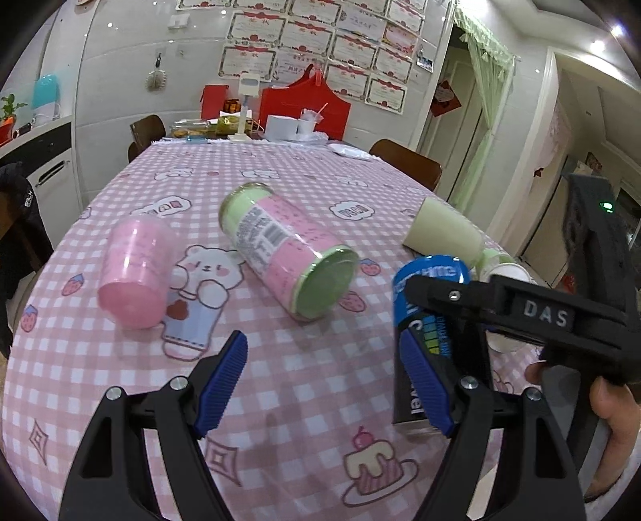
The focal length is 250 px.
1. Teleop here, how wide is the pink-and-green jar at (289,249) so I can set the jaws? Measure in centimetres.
6 centimetres
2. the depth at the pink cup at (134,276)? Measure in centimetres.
12 centimetres
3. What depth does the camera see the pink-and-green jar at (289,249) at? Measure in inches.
7 inches
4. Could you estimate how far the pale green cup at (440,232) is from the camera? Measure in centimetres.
29 centimetres
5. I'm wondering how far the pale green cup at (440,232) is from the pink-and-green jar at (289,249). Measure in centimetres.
21 centimetres
